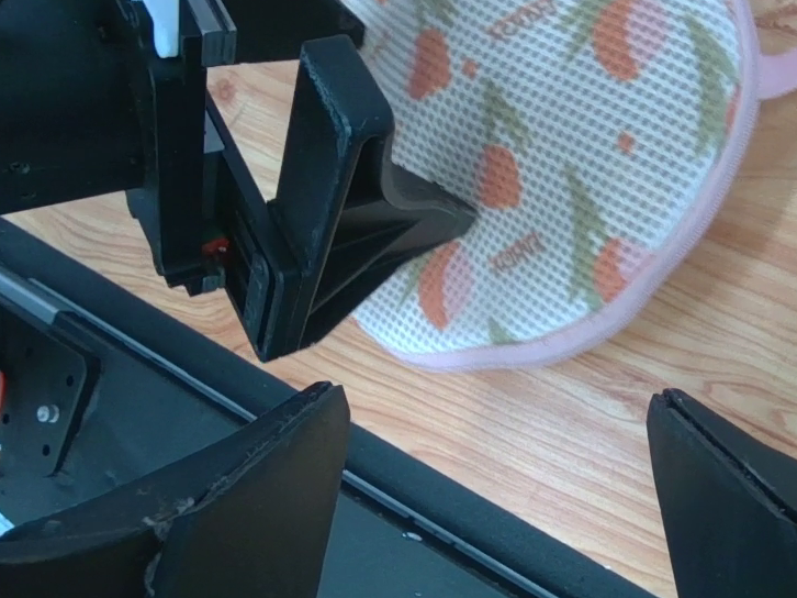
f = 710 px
Which side of the frame should the pink edging at pixel <695, 222> be slid toward to align with the gripper?
Options: right | left
-> left
Down or up in the picture: which way must the bag at pixel <579, 114> go to end up at the pink edging at pixel <695, 222>?
Options: down | up
-> down
Seen in this image, does the gripper lie right or left of the bag at pixel <579, 114>?
Options: right | left
-> left
